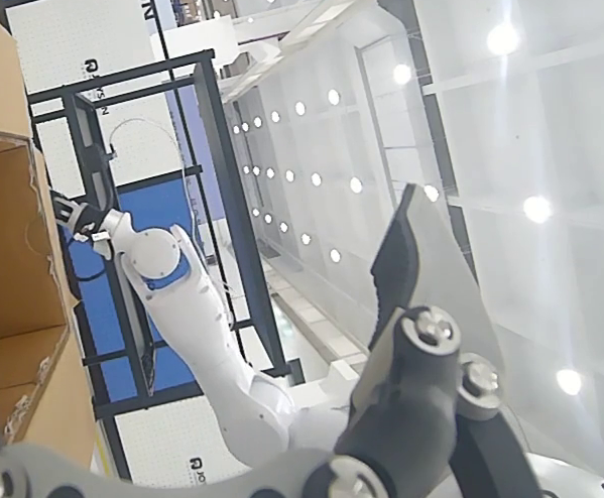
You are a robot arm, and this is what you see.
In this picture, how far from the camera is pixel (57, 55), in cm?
289.1 cm
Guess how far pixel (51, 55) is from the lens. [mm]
2878 mm
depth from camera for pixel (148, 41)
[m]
3.060 m
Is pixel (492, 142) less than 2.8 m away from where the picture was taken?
No
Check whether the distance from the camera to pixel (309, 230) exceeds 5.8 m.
Yes
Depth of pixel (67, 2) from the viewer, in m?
2.836 m
